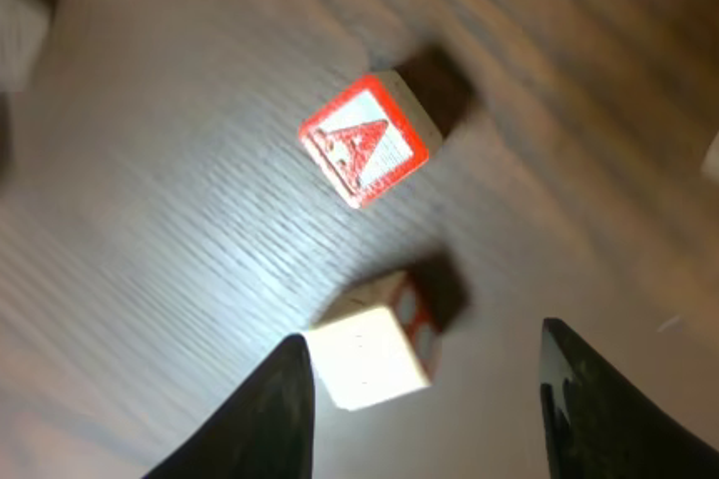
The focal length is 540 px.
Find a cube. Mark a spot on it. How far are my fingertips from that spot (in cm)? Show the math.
Where the fingertips would meet: pixel (408, 374), depth ~ 9.5 cm
Cube: pixel (372, 339), depth ~ 16.7 cm
Ahead = object depth - fingertip depth = 16.7 - 9.5 = 7.2 cm
Right of the fingertips ~ -1.1 cm
Down from the fingertips ~ 1.6 cm
Distance = sqrt(ahead**2 + right**2 + down**2) = sqrt(7.2**2 + (-1.1)**2 + 1.6**2) = 7.5 cm
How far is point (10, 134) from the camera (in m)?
0.209
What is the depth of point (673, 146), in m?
0.165
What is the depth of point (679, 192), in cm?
16.7
